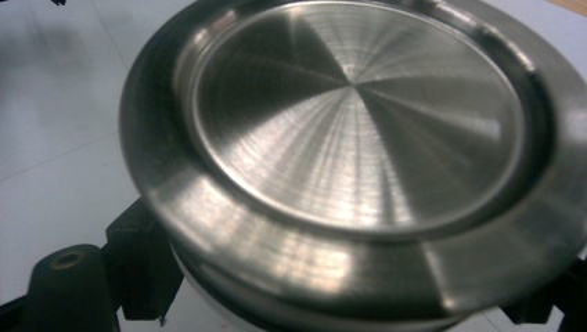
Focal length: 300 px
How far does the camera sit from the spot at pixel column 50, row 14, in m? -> 0.31
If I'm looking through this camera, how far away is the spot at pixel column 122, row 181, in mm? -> 194
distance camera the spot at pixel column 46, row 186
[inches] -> 8
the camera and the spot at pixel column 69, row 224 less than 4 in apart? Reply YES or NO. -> NO.
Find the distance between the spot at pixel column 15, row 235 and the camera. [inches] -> 7
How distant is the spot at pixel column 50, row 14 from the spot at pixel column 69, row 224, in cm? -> 26
